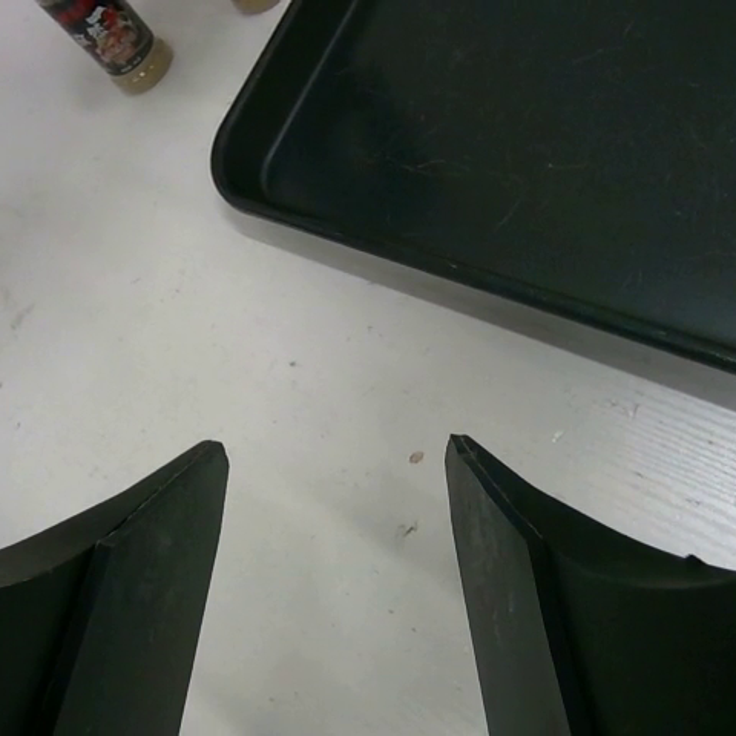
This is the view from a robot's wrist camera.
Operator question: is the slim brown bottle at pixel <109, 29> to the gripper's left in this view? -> Yes.
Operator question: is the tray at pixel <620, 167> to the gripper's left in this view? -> No.
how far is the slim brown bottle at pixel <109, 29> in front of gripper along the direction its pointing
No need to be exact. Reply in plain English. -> Moving straight along its axis, the tool tip reaches the level of the slim brown bottle at pixel <109, 29> after 27 cm.
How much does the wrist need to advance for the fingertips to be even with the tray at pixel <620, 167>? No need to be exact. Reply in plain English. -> The forward distance from the fingertips along the gripper's pointing direction to the tray at pixel <620, 167> is 13 cm.
